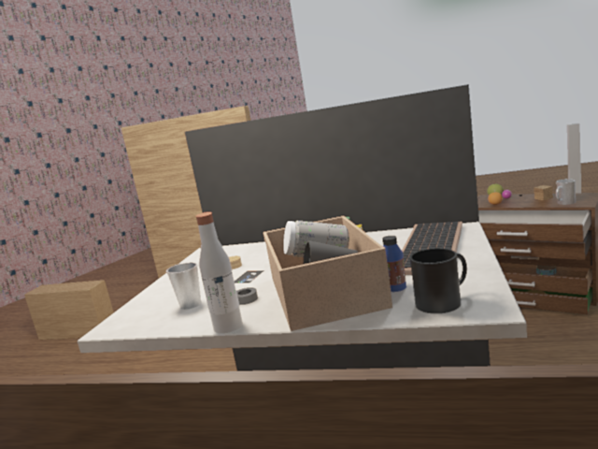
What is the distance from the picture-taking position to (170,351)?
2350mm

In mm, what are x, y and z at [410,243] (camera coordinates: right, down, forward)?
(282, 48, 1210)

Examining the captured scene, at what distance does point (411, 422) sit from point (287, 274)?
1.334 feet

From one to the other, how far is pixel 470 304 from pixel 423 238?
38.0 centimetres

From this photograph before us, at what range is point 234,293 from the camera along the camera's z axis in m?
0.929

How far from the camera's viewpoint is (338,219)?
116.6 centimetres

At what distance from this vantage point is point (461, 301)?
0.881 m

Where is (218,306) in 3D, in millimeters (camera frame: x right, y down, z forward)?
(-154, 156, 912)

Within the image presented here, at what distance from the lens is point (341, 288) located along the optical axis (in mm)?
886

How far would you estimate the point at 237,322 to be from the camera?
0.934 metres

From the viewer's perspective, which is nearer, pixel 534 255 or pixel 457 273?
pixel 457 273

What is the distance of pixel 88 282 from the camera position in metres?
2.714

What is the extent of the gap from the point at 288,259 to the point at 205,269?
1.008 ft

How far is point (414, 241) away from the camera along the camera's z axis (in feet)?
4.001

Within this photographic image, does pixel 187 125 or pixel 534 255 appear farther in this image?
pixel 187 125

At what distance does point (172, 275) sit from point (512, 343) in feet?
4.822

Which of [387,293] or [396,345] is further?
[396,345]
